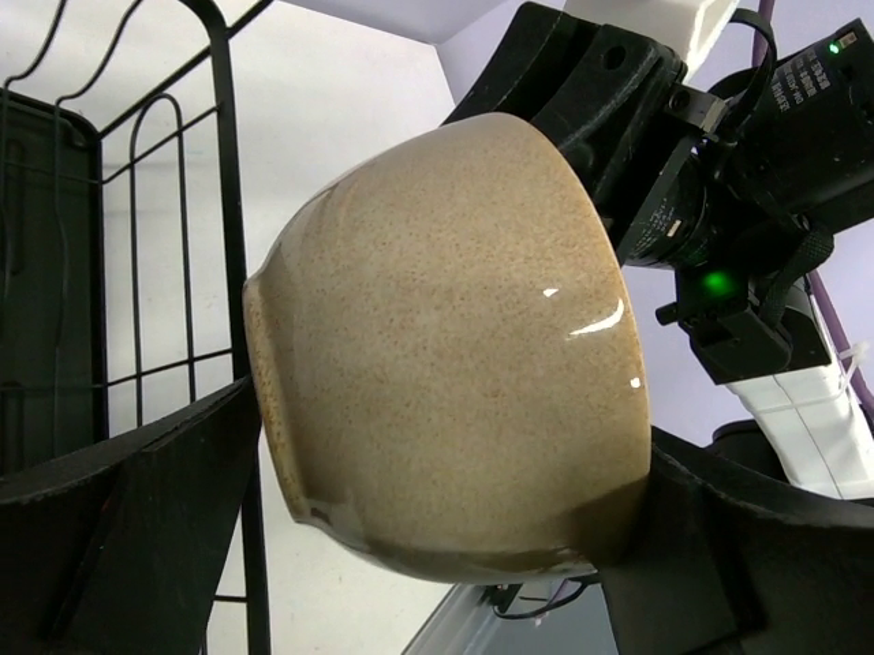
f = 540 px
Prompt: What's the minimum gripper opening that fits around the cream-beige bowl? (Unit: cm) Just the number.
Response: 6.9

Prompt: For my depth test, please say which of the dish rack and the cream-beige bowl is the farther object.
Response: dish rack

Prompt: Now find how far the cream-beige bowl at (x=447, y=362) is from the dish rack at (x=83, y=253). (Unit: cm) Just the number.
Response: 35.9

